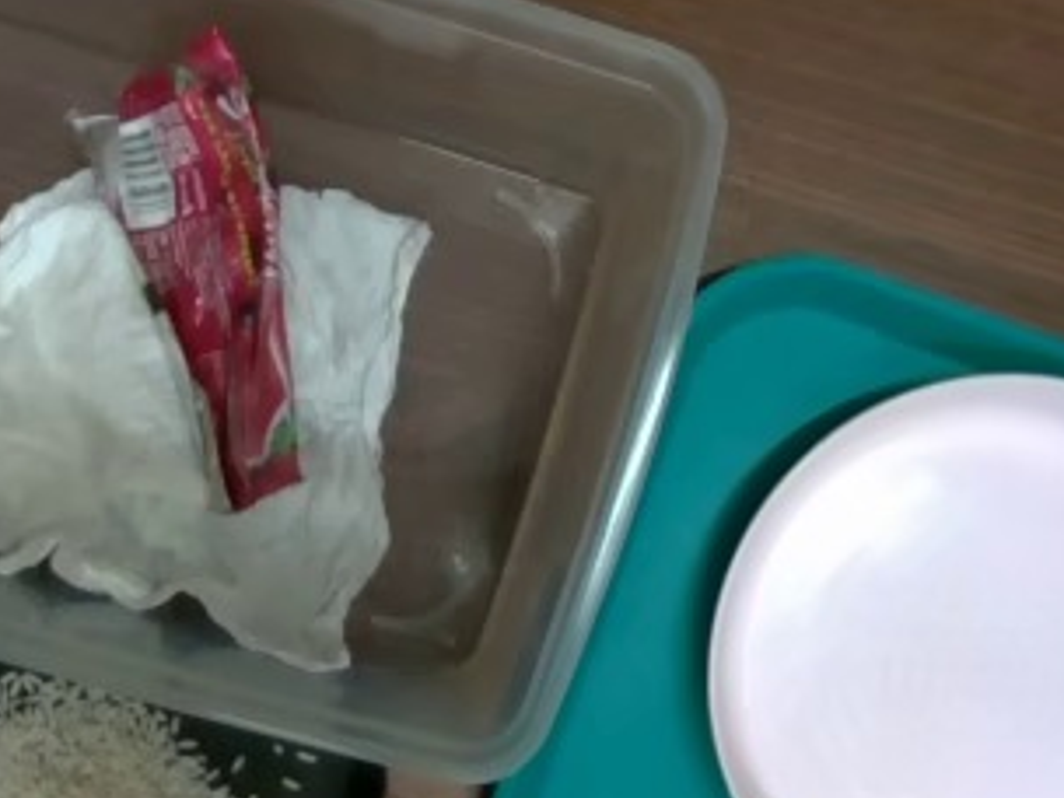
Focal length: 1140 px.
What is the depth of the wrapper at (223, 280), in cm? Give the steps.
Real span ≈ 13.2 cm
Opposite edges: (154, 74), (292, 486)
Span in the image = sqrt((292 - 154)^2 + (486 - 74)^2) = 434 px
Distance = focal length * real span / span in the image = 1140 * 13.2 / 434 = 34.7 cm
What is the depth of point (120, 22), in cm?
33.9
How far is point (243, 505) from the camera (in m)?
0.344
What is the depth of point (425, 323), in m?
0.368
